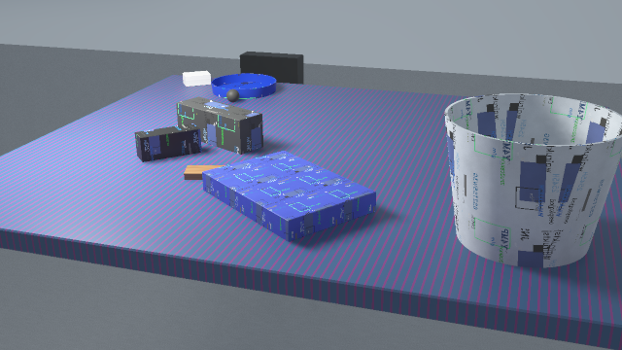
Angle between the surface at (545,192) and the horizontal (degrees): 81 degrees
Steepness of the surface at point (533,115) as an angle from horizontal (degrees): 81 degrees
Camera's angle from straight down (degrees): 68 degrees
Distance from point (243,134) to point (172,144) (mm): 116 millimeters
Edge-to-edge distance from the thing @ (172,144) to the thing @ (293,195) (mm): 146 millimeters
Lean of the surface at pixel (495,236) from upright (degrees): 9 degrees
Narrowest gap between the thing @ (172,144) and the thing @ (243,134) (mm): 23 millimeters
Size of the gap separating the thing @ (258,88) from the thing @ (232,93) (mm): 7 millimeters
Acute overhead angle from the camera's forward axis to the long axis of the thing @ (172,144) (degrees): 63 degrees
